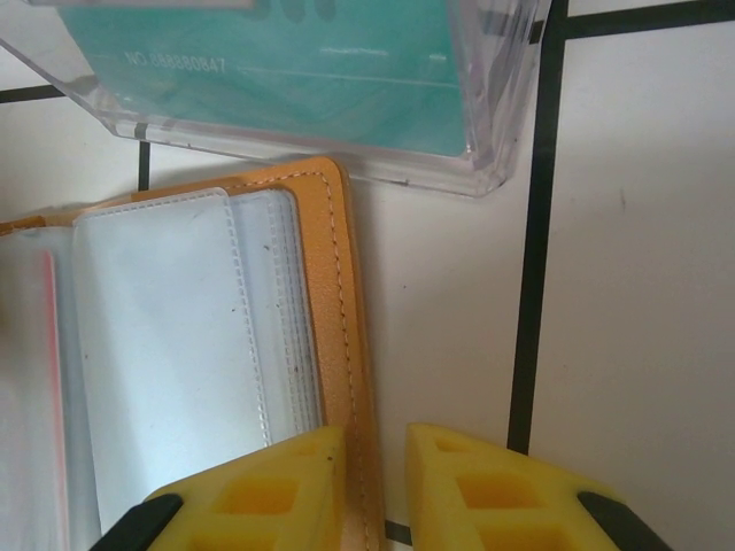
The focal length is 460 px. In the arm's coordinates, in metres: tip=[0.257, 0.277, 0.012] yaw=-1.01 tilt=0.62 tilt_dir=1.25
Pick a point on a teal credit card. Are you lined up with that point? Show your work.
Teal credit card: pixel (356, 71)
Where the gripper would land if it went straight down: (377, 447)
Gap right in the image ≈ 0.008 m (measured in the arm's xy plane; from this camera angle, the point appears left of the landing spot)
Gap up in the image ≈ 0.066 m
Image right, in the arm's axes = (cos(yaw), sin(yaw)) = (cos(-1.01), sin(-1.01)) = (0.532, -0.847)
Image up, in the arm's axes = (-sin(yaw), cos(yaw)) = (0.847, 0.532)
Move = gap right × image right + gap up × image up = 0.008 × (0.532, -0.847) + 0.066 × (0.847, 0.532) = (0.060, 0.028) m
Goal = tip + move = (0.257, 0.277) + (0.060, 0.028) = (0.317, 0.305) m
Distance to move = √(0.060² + 0.028²) = 0.066 m
Lined up (within 0.02 m)? 0.066 ≥ 0.02, so no
